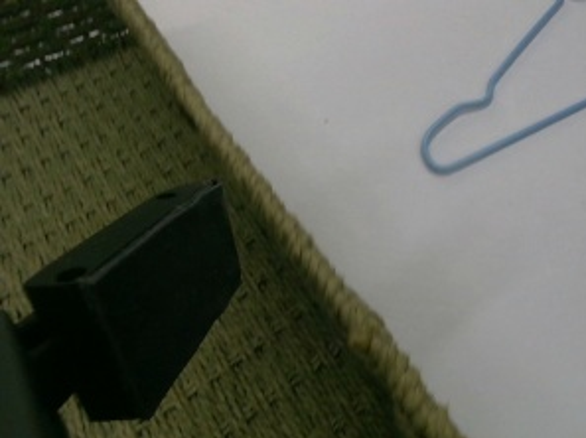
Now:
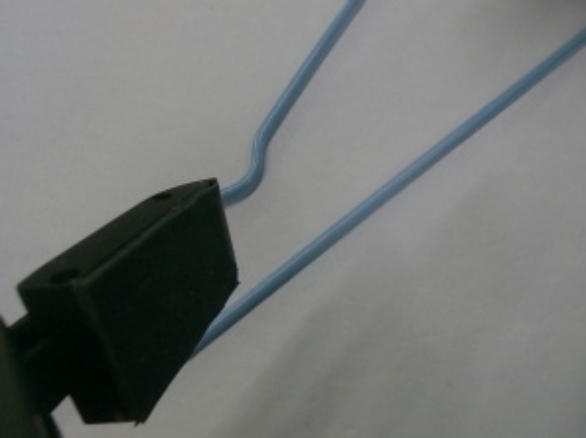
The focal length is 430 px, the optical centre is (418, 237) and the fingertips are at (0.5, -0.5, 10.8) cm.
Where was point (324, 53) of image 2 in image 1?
[527, 44]
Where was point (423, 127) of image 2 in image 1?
[579, 88]
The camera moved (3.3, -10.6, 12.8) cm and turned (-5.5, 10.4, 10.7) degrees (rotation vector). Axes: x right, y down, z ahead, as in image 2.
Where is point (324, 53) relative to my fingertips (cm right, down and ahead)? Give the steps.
Same point in image 1: (527, 44)
Lens distortion: small
With the camera's turn undone = (527, 44) rotated by (5.5, -10.4, -10.7) degrees = (408, -13)
Parallax in x = 408 - 324 = 84 px
Pixels from centre = 408 - 418 = -10 px
Depth = (focal length * move right - pixels from centre * move ahead) / parallax = (430 * 3.3 - (-10) * 12.8) / 84 = (1419 - (-128)) / 84 = 1547 / 84 = 18.4 cm
Right of the camera = (x - centre x) * depth / focal length = (324 - 418) * 18.4 / 430 = -4.0 cm
Down from the camera = (y - centre y) * depth / focal length = (53 - 237) * 18.4 / 430 = -7.9 cm
Offset = (right, down, depth) - fingertips = (-4.0, -7.9, 18.4) - (0.5, -0.5, 10.8) = (-4.5, -7.4, 7.6) cm
Between the fingers? no
